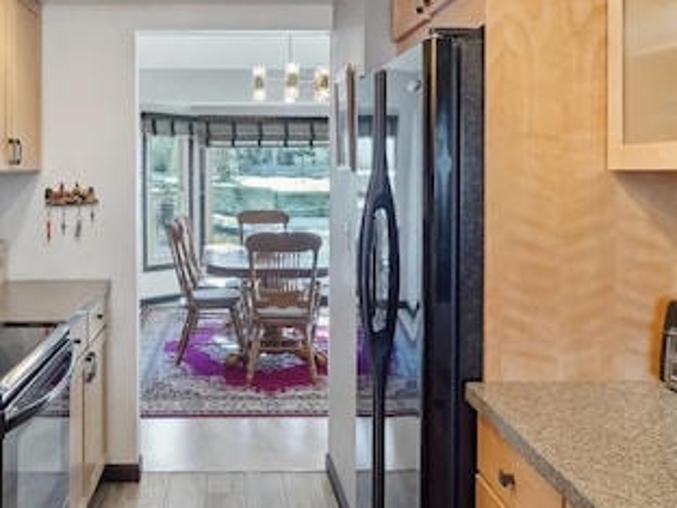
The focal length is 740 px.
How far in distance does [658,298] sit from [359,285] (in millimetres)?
815

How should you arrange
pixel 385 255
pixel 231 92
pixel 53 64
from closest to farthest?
1. pixel 385 255
2. pixel 53 64
3. pixel 231 92

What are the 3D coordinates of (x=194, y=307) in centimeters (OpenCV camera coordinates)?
(-108, 39, 546)

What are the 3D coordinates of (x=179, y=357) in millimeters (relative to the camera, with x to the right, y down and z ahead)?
(-1181, 752, 5415)

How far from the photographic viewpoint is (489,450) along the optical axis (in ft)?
5.69

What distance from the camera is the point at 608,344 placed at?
187 centimetres

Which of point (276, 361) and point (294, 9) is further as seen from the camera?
point (276, 361)

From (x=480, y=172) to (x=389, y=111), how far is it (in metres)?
0.37

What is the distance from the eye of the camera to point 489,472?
1738 millimetres

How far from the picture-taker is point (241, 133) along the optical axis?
294 inches

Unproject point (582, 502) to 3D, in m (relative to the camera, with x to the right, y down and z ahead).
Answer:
(0.37, 0.38, 1.24)

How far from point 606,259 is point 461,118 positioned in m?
0.48

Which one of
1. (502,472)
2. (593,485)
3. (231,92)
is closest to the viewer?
(593,485)

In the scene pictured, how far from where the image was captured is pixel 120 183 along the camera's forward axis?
127 inches

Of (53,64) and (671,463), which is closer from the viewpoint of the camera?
(671,463)

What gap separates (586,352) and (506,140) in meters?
0.54

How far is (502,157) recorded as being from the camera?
1790 millimetres

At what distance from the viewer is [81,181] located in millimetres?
3218

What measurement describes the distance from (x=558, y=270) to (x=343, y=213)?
4.39ft

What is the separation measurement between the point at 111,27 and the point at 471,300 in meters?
2.21

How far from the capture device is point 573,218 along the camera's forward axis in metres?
1.84

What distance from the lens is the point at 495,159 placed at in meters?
1.79

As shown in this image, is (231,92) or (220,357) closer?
(220,357)
